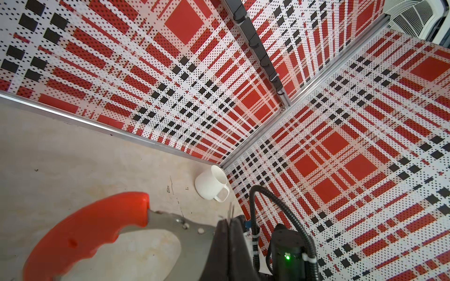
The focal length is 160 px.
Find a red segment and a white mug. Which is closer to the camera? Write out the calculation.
Red segment: pixel (183, 22), depth ~ 38.4 cm
White mug: pixel (211, 180), depth ~ 53.5 cm
Compare the depths: 38.4 < 53.5
Closer to the camera: red segment
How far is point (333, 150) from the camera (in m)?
0.638
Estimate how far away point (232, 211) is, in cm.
64.5
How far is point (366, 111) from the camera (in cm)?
61.2
